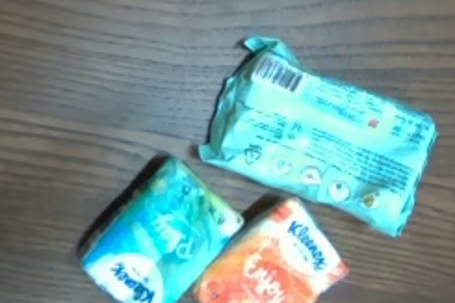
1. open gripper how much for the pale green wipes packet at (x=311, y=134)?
0.066 m
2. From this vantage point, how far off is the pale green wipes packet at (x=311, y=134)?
0.329 m
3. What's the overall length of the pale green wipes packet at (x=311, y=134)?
0.118 m
